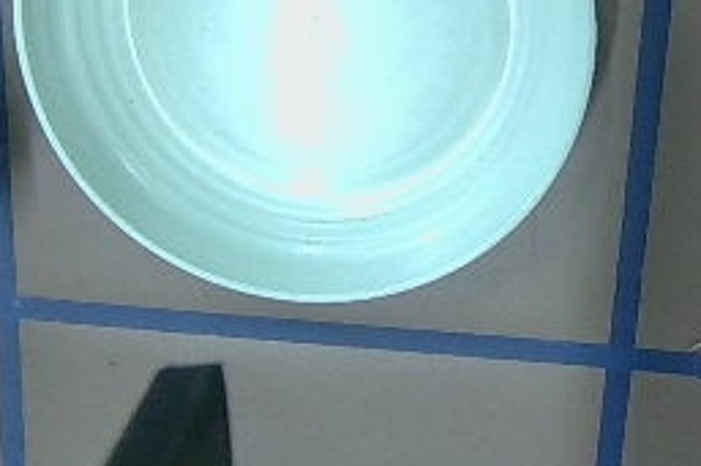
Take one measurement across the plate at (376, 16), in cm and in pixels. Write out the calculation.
Real size ≈ 19.5 cm
Opposite edges: (15, 16), (593, 16)
Size in the image = 593 − 15 = 578 px
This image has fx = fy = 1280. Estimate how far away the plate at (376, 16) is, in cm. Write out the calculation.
Depth = focal length × real size / size in the image = 1280 × 19.5 / 578 = 43.2 cm
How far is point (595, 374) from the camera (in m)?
0.488
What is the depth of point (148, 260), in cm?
48.3
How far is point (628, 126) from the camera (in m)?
0.458
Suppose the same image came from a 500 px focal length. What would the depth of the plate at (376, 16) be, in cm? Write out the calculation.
Depth = focal length × real size / size in the image = 500 × 19.5 / 578 = 16.9 cm
